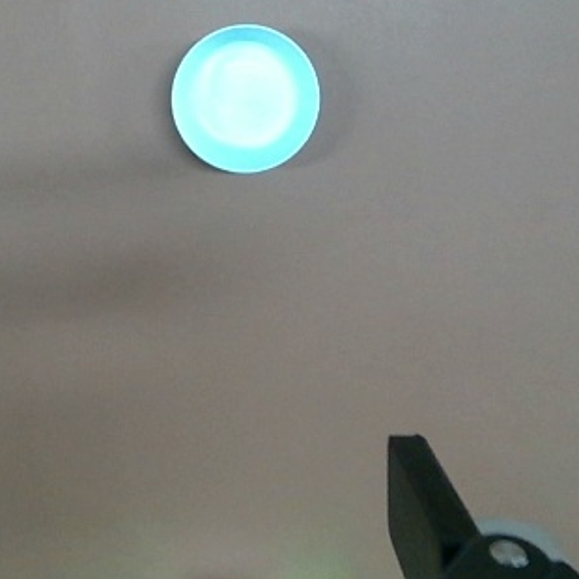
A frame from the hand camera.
the blue bowl width across - 123 mm
